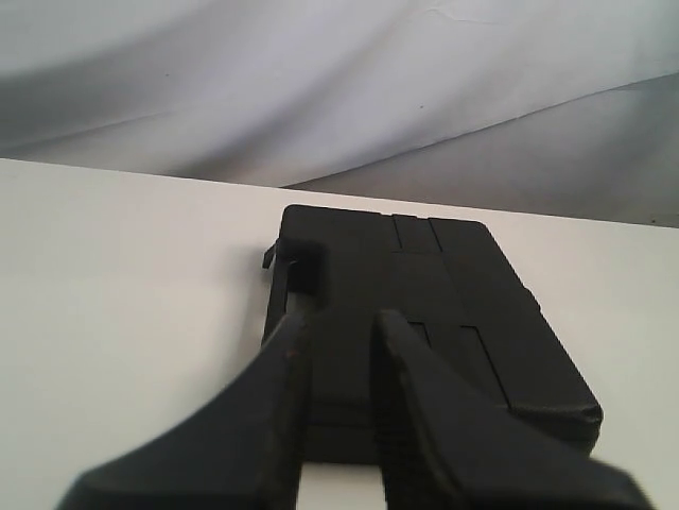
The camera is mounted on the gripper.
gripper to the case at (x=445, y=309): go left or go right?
Right
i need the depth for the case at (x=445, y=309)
378 mm
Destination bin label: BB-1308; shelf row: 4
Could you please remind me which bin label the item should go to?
Bin label BB-1308
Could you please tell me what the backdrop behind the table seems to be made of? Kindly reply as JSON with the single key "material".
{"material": "fabric"}
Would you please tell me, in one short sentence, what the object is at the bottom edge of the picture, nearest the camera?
It is the dark, blurry pair of gripper fingers.
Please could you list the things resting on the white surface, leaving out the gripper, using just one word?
Case
